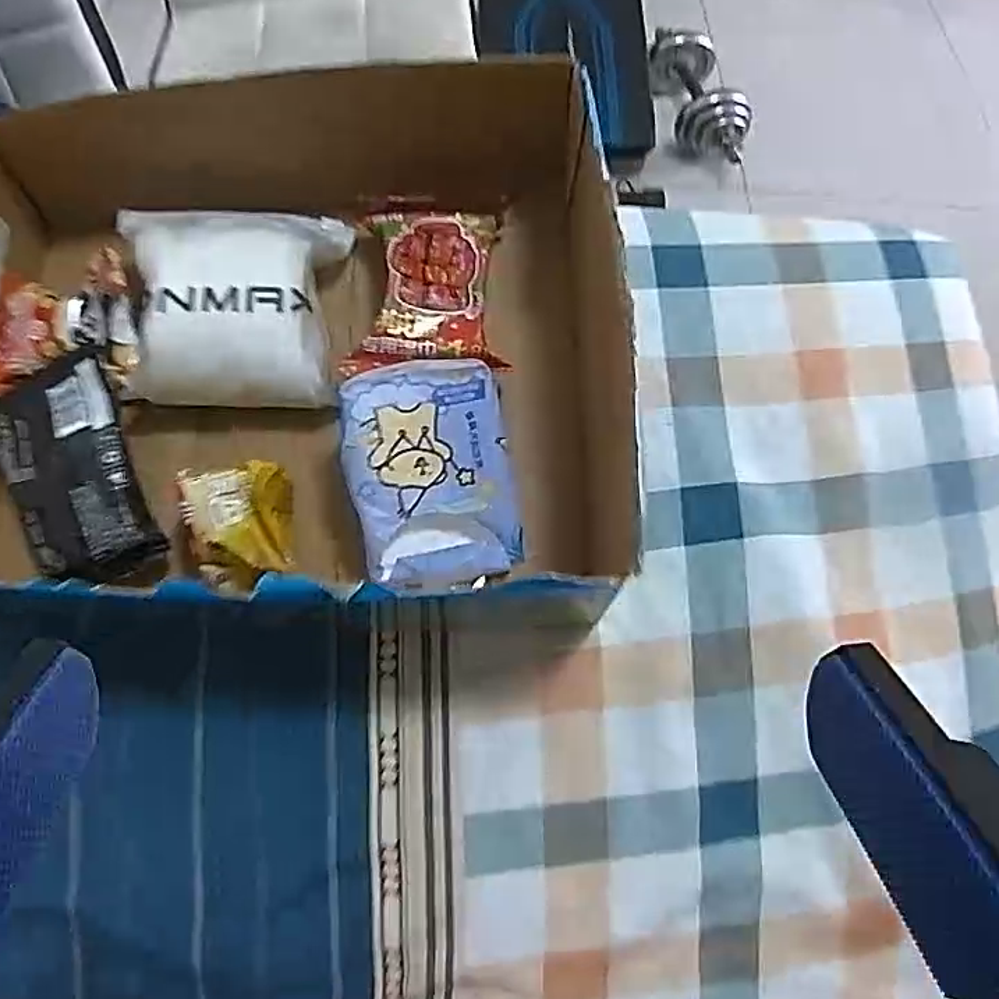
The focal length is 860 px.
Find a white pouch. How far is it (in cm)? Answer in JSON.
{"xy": [225, 321], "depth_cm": 40.7}
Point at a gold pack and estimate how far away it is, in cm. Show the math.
Pixel: (233, 517)
Opposite edges: (183, 536), (293, 518)
Apparent size = √((293 - 183)² + (536 - 518)²) = 111 px
Actual size ≈ 5.1 cm
Distance = focal length · actual size / apparent size = 860 · 5.1 / 111 = 39.5 cm
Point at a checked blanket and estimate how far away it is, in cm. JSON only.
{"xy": [789, 517], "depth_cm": 40.7}
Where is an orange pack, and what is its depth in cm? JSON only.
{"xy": [25, 335], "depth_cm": 42.0}
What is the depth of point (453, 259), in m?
0.438
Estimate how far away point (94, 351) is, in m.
0.419
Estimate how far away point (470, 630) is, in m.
0.398
